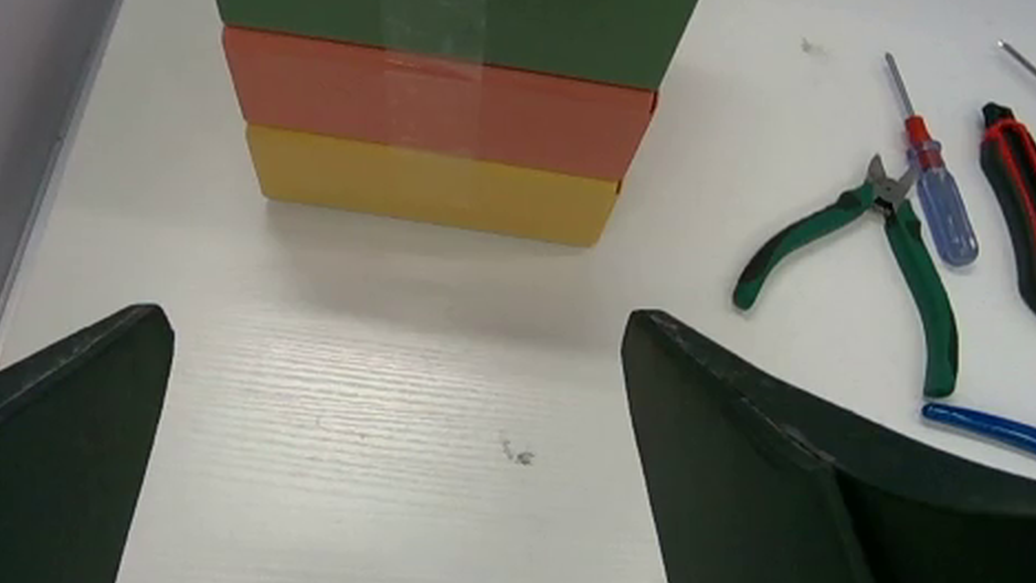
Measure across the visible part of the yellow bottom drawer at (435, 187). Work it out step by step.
Actual size ~ 19.9 cm
Edge pixels: (252, 160), (608, 214)
Apparent size = sqrt((608 - 252)**2 + (214 - 160)**2) = 360 px
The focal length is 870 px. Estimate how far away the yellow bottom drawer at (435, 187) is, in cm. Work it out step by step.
Distance = focal length * actual size / apparent size = 870 * 19.9 / 360 = 48.1 cm
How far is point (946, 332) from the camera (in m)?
0.474
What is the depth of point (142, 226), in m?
0.508
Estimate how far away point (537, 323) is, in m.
0.482
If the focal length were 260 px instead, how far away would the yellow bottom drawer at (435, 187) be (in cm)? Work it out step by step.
Distance = focal length * actual size / apparent size = 260 * 19.9 / 360 = 14.4 cm
